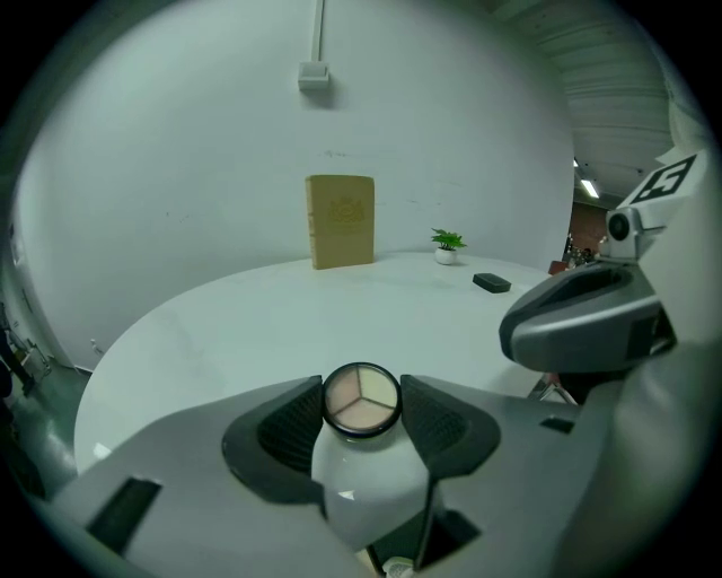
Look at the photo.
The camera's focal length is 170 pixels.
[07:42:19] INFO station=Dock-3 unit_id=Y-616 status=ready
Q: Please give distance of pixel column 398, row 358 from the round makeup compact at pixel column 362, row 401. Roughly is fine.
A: 9 centimetres.
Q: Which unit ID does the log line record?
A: The log line records the unit ID Y-616.
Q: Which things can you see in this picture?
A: A table, a book-like object, a potted plant, a small black object, a round three-section palette and gripper jaws
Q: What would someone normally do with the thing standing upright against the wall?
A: It looks like a book, which is normally used for reading.
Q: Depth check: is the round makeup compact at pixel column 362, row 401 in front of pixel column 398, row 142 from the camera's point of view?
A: Yep.
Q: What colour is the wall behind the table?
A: White
